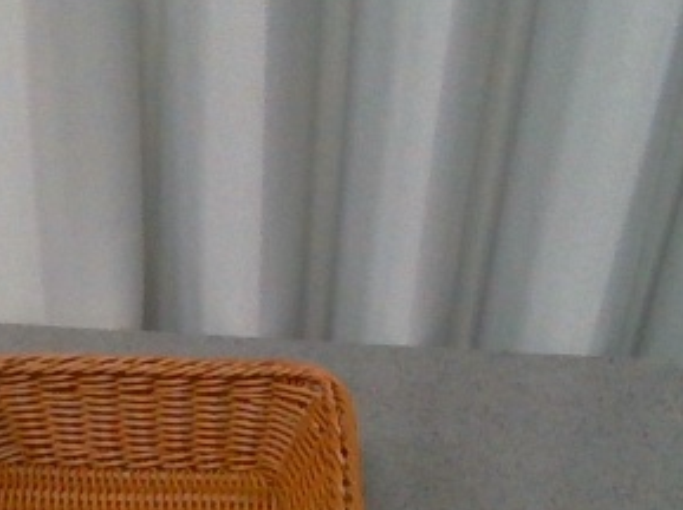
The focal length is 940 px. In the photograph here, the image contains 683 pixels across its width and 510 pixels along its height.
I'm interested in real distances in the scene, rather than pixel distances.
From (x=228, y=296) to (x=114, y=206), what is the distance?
0.110 meters

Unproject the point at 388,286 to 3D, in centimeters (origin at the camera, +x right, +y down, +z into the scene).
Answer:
(3.3, 2.5, 72.3)

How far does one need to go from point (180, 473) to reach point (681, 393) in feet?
1.199

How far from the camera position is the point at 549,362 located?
715mm

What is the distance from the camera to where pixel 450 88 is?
0.652m

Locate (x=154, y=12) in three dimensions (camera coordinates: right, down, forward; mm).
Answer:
(-126, -162, 638)

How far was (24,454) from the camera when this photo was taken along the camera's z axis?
523 millimetres

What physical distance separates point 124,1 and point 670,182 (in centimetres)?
39.7

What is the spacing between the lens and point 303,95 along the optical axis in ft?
2.196

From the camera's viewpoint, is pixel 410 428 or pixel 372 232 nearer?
pixel 410 428

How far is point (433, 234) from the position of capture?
2.291 ft

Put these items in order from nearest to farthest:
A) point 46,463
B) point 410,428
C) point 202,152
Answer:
1. point 46,463
2. point 410,428
3. point 202,152

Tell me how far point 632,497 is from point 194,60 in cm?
39.0

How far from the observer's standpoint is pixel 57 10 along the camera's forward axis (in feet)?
1.967

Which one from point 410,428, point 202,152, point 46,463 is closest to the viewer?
point 46,463

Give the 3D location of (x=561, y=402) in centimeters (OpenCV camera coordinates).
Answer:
(14.7, 10.2, 66.3)

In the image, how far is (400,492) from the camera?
54.9 centimetres

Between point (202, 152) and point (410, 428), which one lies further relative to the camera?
point (202, 152)

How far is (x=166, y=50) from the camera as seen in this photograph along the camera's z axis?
648 millimetres

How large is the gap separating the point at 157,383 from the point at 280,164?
0.683ft

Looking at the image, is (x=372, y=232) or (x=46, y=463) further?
(x=372, y=232)

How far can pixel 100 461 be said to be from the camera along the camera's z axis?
1.730 feet

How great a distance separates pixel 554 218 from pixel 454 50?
0.146 metres
